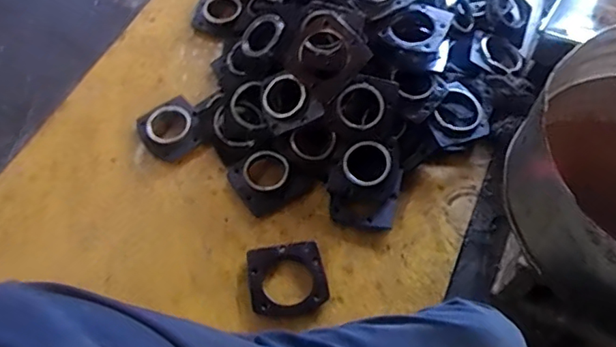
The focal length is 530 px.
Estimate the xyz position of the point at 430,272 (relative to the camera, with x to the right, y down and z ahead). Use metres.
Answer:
(0.248, 0.201, 1.073)

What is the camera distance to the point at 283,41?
1257 mm

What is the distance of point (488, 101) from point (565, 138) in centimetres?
18.9

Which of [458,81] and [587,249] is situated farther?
[458,81]

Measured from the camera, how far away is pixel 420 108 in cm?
117.8

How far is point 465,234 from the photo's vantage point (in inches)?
44.53

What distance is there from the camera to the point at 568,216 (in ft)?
2.53

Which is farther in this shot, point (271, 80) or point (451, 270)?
point (271, 80)

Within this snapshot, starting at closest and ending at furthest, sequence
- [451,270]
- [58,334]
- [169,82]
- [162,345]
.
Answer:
1. [58,334]
2. [162,345]
3. [451,270]
4. [169,82]

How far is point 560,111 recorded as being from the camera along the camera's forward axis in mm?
1168

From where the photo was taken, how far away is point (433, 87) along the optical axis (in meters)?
1.21

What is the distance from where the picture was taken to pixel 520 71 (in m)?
1.30

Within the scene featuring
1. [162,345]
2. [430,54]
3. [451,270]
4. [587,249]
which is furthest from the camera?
[430,54]

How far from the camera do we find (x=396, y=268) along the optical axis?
3.555ft

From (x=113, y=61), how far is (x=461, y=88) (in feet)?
2.98

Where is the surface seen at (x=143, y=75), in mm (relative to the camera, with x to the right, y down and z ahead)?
(-440, -263, 1414)

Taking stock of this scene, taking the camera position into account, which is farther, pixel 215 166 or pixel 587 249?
pixel 215 166

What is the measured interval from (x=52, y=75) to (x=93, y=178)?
0.40 m

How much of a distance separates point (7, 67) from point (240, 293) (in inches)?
36.90

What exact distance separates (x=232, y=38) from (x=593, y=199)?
967 millimetres

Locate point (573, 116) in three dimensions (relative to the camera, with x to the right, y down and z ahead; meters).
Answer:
(0.583, -0.126, 1.161)

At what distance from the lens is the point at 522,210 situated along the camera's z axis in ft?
2.88

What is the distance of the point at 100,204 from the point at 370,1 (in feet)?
2.56
